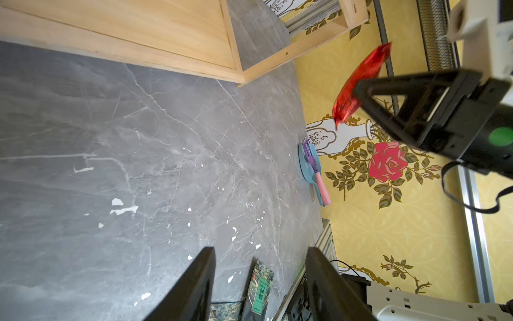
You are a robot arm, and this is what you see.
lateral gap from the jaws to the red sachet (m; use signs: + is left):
-0.10
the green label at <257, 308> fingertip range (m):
0.29
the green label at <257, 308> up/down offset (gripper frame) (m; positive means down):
0.27
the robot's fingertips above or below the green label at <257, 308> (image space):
above
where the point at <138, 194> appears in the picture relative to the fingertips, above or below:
above
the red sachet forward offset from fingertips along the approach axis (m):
0.15
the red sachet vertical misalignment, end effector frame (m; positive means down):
-0.04
